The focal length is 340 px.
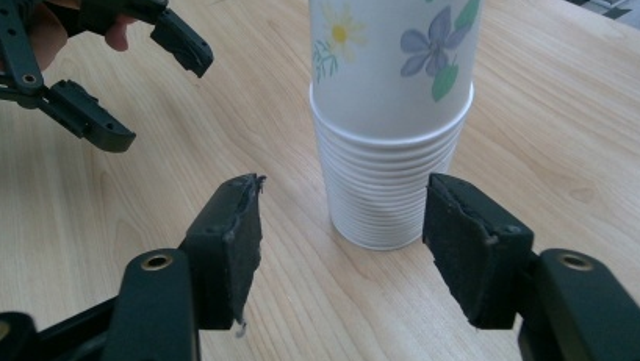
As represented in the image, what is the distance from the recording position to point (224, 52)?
370mm

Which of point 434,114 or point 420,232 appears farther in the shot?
point 420,232

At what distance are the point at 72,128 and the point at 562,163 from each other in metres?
0.307

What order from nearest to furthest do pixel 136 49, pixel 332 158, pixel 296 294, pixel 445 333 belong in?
pixel 332 158
pixel 445 333
pixel 296 294
pixel 136 49

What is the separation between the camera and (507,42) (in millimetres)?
325

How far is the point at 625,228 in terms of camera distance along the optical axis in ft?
0.705

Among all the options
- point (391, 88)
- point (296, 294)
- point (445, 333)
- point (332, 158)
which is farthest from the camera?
point (296, 294)

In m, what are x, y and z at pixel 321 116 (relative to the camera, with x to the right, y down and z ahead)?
(0.001, -0.028, 0.150)

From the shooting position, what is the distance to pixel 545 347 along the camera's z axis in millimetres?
64

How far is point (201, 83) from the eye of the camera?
1.129ft

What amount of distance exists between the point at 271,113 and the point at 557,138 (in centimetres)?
23.2

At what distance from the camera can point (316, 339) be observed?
199 mm

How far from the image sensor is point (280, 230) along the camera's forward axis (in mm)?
242

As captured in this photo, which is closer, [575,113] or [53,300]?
[53,300]

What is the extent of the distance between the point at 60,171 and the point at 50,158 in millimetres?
22

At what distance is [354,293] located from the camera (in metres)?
0.212

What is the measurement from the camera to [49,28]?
0.672 feet

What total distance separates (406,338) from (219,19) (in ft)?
1.300

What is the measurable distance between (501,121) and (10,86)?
12.27 inches

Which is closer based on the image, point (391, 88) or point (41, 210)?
point (391, 88)

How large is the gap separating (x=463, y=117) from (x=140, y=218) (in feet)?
0.782

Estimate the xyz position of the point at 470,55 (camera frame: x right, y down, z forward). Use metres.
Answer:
(0.053, -0.045, 0.121)

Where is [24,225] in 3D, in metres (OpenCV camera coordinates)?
(-0.239, 0.037, 0.269)
